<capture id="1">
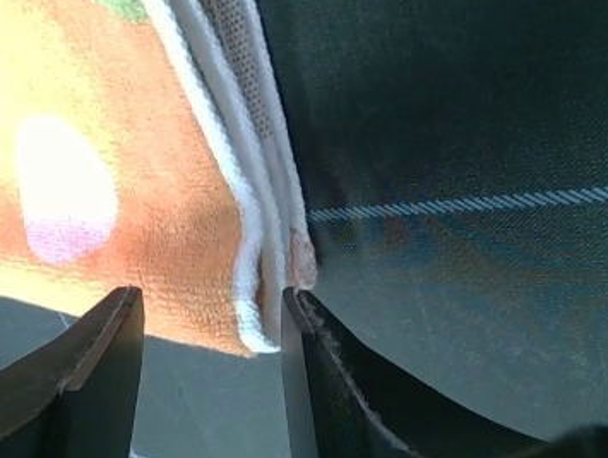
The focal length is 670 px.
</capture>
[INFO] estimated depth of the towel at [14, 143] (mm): 187
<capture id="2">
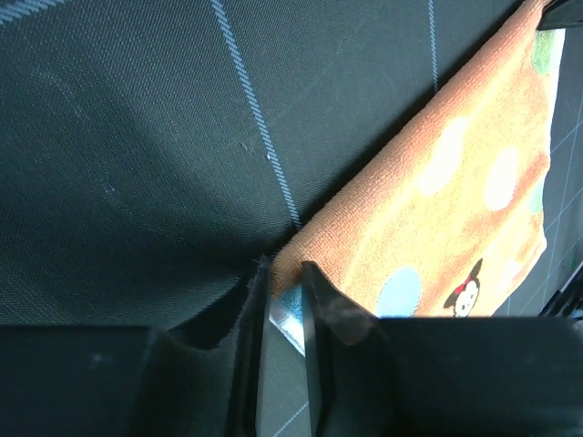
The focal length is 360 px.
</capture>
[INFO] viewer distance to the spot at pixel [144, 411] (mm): 29
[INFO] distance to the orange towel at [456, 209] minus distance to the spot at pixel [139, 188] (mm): 115
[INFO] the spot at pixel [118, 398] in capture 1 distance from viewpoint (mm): 112
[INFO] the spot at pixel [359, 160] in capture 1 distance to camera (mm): 153
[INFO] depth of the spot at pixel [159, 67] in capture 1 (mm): 140
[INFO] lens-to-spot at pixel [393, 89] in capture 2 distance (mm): 166
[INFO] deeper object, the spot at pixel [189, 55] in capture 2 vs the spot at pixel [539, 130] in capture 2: spot at pixel [539, 130] in capture 2
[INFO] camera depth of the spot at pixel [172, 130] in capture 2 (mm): 111
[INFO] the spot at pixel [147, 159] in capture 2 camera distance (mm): 109
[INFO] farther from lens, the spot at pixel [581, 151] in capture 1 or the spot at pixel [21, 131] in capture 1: spot at pixel [21, 131] in capture 1
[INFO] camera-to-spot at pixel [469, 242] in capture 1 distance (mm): 149
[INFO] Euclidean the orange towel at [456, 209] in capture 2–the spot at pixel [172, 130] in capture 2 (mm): 184
